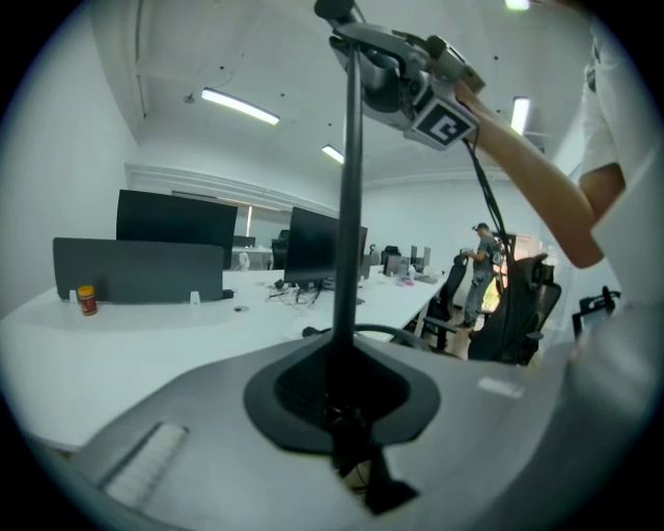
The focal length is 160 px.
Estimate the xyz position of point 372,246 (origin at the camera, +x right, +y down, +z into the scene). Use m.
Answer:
(1.059, -0.448, 4.149)

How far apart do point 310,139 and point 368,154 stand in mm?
1390

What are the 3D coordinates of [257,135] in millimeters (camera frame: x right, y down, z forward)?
(-1680, -2825, 2687)

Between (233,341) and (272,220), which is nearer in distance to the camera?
(233,341)

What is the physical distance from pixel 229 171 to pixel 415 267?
4137 mm

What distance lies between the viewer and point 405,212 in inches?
140.50

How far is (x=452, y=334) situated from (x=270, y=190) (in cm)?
424.9

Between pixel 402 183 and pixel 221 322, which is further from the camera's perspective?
pixel 402 183

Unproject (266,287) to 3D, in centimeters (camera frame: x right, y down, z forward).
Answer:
(-43.0, 15.9, 94.1)

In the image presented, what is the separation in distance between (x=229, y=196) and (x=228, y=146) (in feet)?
3.580

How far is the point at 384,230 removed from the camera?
3.944m

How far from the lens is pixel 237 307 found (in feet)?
2.024

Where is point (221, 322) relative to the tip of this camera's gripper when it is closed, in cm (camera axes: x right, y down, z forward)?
(-41.8, 16.3, 37.0)

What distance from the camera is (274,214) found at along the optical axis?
3.749m

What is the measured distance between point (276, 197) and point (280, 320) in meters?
3.570

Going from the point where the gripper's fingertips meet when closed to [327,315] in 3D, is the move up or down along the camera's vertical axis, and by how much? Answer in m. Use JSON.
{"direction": "down", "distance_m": 0.182}

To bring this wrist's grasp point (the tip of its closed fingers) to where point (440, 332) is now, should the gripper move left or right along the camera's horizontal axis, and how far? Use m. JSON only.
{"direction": "right", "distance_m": 0.733}

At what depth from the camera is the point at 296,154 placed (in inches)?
134.63

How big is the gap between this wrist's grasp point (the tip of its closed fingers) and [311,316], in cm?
57.5

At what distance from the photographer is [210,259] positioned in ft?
1.876

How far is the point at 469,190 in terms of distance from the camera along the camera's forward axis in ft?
8.399

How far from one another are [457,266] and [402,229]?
2.152 meters

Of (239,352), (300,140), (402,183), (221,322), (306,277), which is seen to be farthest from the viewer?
(402,183)

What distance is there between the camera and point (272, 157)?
317.8 cm

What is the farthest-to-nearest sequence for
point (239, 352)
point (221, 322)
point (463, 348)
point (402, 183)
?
1. point (402, 183)
2. point (463, 348)
3. point (221, 322)
4. point (239, 352)

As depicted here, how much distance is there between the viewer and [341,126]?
2506 mm

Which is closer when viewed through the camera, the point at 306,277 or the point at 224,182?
the point at 306,277
